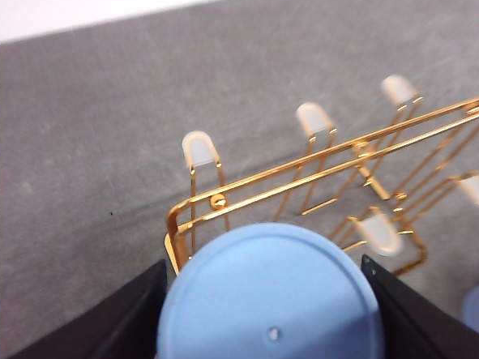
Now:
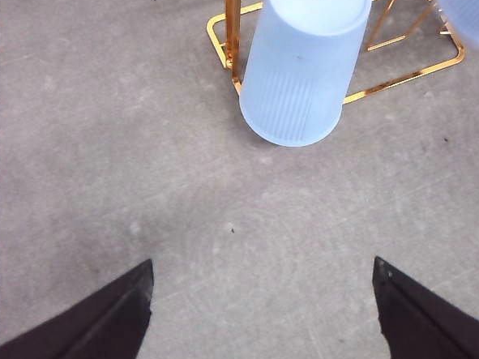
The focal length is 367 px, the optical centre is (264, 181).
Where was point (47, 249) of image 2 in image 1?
out of view
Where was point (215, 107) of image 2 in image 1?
hidden
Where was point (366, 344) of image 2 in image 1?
out of view
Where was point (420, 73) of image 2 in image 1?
hidden
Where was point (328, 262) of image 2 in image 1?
out of view
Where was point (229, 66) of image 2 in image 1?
hidden
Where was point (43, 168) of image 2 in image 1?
out of view
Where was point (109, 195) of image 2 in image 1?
out of view
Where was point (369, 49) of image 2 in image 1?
hidden
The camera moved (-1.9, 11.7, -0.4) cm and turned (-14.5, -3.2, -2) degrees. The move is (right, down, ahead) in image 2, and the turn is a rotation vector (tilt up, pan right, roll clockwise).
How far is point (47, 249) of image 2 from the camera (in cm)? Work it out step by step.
Match in image 1: out of view, so can't triangulate
Depth by eye ≈ 29.6 cm
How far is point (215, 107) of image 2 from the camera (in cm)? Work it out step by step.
Match in image 1: hidden, so can't triangulate
Depth by eye ≈ 34.5 cm
